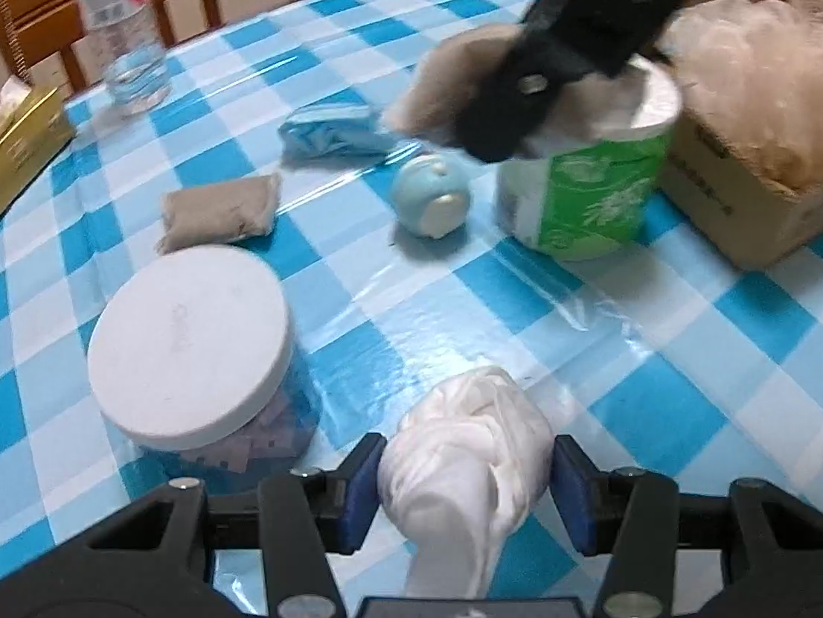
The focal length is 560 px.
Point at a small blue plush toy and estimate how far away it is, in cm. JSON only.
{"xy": [432, 199], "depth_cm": 30.2}
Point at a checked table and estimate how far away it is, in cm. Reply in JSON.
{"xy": [737, 381], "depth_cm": 27.6}
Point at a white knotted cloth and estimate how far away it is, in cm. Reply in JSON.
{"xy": [469, 456], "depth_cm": 12.1}
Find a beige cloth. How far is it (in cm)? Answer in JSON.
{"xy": [447, 83], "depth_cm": 14.6}
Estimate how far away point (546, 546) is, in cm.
22.6
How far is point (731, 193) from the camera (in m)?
0.298
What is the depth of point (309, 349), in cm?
28.4
